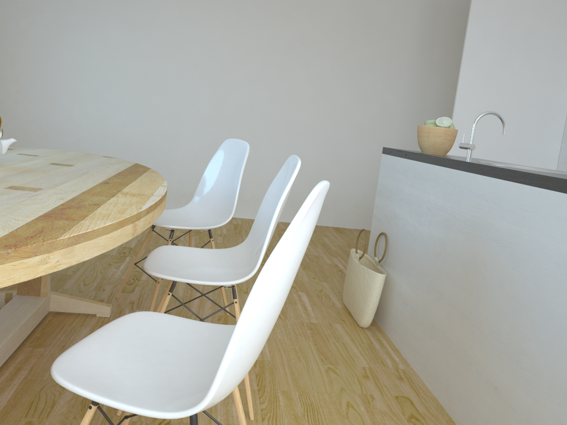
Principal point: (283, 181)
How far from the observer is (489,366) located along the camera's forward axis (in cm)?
163

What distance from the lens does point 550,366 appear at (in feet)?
4.44

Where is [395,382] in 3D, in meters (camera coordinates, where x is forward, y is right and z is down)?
(2.05, 0.47, 0.84)

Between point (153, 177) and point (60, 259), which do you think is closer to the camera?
point (60, 259)

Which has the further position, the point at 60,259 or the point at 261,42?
the point at 261,42

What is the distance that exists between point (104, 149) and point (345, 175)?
246 cm

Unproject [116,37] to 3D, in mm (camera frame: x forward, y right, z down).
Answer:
(4717, -1607, -1384)

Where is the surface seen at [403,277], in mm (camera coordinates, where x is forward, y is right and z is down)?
(2403, 588, 471)

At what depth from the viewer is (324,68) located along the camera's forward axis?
502 cm

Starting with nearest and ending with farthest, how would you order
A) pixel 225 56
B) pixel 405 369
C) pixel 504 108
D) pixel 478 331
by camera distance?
pixel 478 331 → pixel 405 369 → pixel 504 108 → pixel 225 56

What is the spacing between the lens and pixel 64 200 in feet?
4.38

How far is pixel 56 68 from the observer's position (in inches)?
184

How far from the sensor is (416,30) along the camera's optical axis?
16.7 feet

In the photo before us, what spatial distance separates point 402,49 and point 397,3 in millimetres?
463

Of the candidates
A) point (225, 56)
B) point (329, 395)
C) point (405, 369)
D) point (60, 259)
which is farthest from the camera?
point (225, 56)

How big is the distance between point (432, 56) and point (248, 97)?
6.49 feet

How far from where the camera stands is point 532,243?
1.48 m

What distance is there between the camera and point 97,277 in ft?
9.33

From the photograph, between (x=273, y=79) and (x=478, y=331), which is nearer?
(x=478, y=331)

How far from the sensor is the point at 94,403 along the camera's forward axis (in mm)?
991

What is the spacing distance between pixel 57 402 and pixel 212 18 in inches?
155

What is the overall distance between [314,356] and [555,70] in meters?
3.14

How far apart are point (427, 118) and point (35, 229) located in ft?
15.6
